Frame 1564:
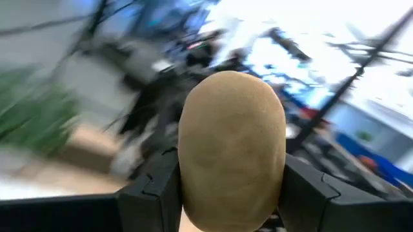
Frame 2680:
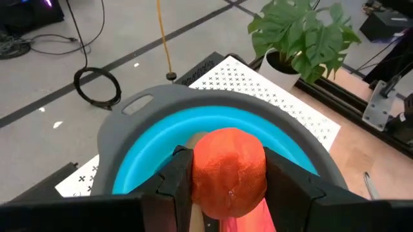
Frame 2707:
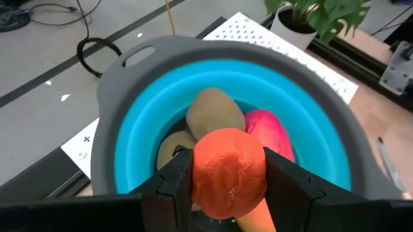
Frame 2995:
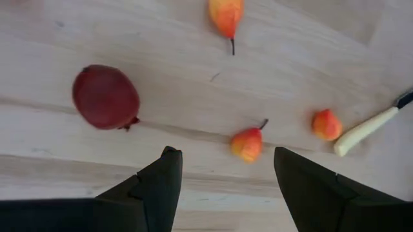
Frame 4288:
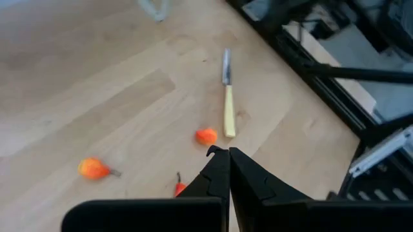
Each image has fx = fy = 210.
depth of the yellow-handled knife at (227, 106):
39.9 centimeters
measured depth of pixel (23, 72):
30.0 centimeters
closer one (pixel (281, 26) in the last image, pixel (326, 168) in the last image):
Pixel (326, 168) in the last image
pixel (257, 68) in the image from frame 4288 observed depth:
48.7 centimeters
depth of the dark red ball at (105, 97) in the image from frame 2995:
14.0 centimeters
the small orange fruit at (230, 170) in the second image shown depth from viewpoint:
8.7 centimeters
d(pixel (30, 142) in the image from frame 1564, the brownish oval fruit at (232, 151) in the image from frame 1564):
39.3 centimeters
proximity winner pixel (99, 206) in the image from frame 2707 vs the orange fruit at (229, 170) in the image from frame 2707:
Pixel (99, 206) in the image from frame 2707
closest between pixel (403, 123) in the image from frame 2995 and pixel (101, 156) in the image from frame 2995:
Pixel (101, 156) in the image from frame 2995
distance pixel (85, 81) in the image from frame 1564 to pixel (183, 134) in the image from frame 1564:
268.6 centimeters
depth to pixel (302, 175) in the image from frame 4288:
41.2 centimeters
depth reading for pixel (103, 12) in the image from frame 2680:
204.7 centimeters
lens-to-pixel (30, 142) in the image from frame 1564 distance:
33.5 centimeters
